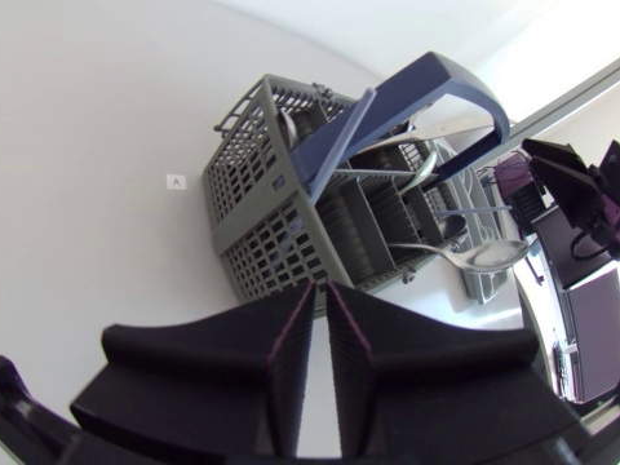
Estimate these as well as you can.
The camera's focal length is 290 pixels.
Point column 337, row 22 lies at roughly 50.5 cm from the camera.
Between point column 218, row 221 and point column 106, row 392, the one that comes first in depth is point column 106, row 392.
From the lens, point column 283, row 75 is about 40.3 cm away.
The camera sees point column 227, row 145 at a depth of 20.4 cm.
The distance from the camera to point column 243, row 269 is 20.3 cm.
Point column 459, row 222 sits 27.8 cm from the camera.
